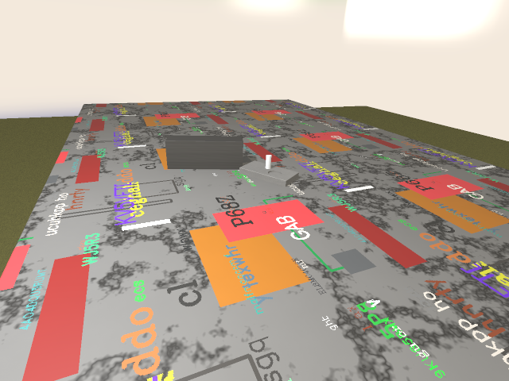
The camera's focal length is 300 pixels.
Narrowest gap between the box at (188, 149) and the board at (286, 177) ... 7 mm
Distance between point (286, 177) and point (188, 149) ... 195 mm
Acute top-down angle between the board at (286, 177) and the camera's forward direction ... 57°
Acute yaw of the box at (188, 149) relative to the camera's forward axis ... 83°
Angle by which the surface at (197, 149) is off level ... 90°
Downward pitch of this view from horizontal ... 25°
